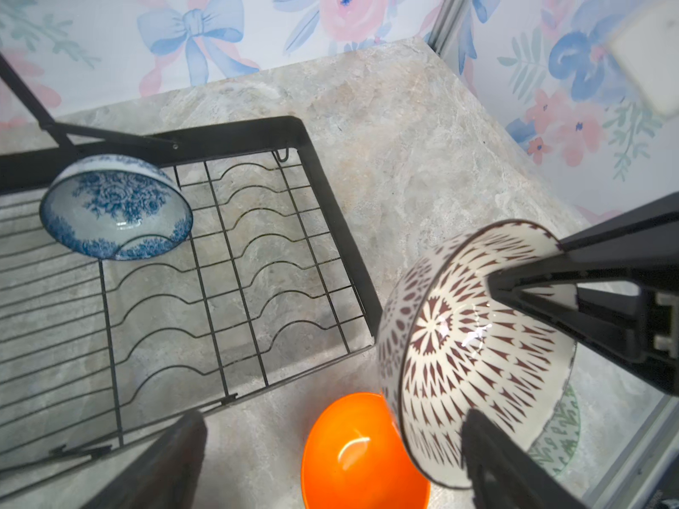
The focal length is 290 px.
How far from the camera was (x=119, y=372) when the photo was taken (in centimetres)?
27.7

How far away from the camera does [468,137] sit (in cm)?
52.6

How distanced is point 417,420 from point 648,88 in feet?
1.904

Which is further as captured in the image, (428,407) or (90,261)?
(90,261)

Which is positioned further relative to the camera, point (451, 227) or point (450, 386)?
point (451, 227)

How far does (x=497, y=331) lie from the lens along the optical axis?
0.571 ft

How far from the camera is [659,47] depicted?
406 mm

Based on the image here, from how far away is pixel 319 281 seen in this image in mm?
357

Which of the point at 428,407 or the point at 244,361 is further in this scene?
the point at 244,361

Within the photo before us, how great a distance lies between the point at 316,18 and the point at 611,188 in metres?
0.570

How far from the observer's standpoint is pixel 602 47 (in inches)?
17.78

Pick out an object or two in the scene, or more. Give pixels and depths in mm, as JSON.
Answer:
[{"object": "blue-white floral bowl", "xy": [116, 207], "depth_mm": 305}]

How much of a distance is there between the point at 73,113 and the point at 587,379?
0.770 metres

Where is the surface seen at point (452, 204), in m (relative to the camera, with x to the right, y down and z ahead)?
(0.177, -0.073, 0.453)

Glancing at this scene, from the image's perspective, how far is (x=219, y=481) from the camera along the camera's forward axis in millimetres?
260

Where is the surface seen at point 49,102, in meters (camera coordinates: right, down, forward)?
(-0.383, -0.189, 0.372)

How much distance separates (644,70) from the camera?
16.67 inches
